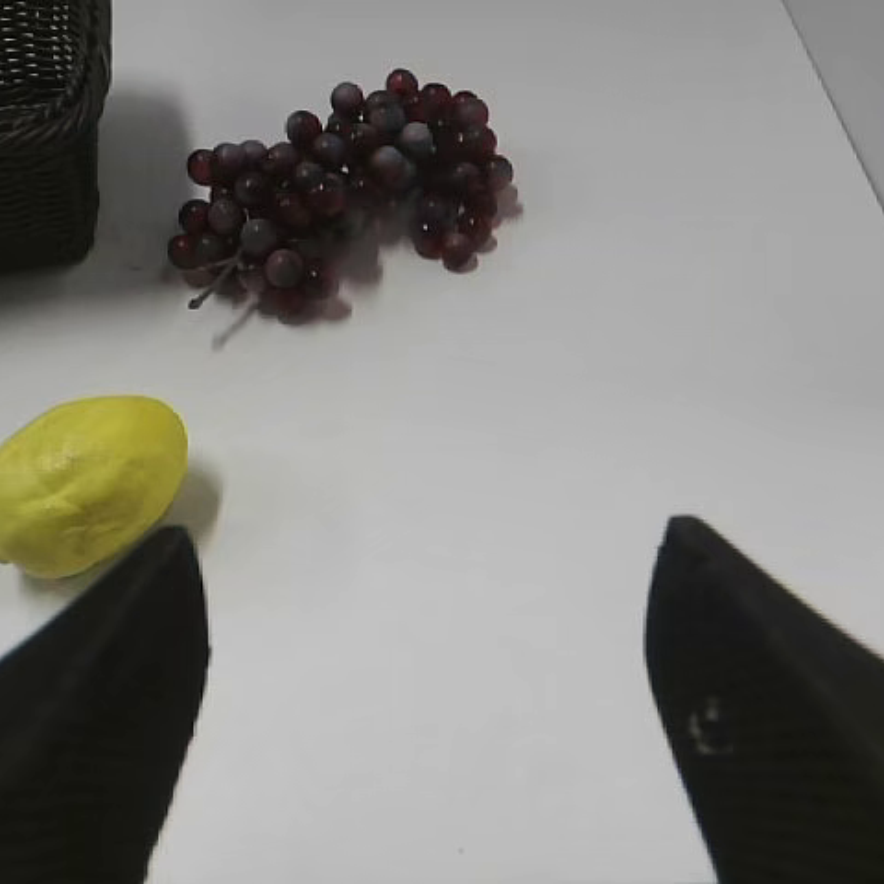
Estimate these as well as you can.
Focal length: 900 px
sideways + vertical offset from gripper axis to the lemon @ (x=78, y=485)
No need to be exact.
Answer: 131mm left and 95mm down
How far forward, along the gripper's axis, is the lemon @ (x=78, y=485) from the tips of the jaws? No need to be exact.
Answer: approx. 204mm
